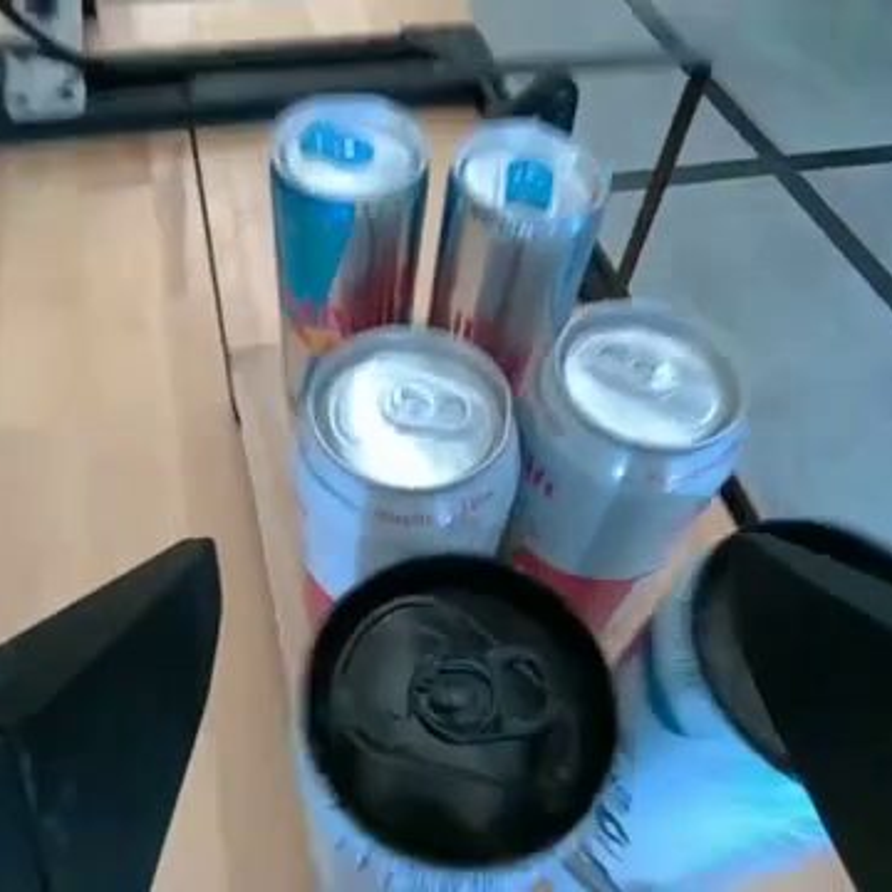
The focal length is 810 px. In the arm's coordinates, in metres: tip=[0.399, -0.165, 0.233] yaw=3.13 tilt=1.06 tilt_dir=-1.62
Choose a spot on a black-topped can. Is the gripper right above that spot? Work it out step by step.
Black-topped can: pixel (454, 699)
Going straight down, the gripper lands at: (440, 687)
Error right in the picture ~ 0.002 m
Error up in the picture ~ -0.003 m
Picture right, in the arm's axes = (cos(yaw), sin(yaw)) = (cos(3.13), sin(3.13)) = (-1.000, 0.012)
Picture up, in the arm's axes = (-sin(yaw), cos(yaw)) = (-0.012, -1.000)
Move = error right * picture right + error up * picture up = 0.002 * (-1.000, 0.012) + (-0.003) * (-0.012, -1.000) = (-0.002, 0.003) m
New position = tip + move = (0.399, -0.165) + (-0.002, 0.003) = (0.397, -0.162) m
Length of the move = sqrt((-0.002)**2 + 0.003**2) = 0.004 m
Lined up (within 0.02 m)? 0.004 < 0.02, so yes
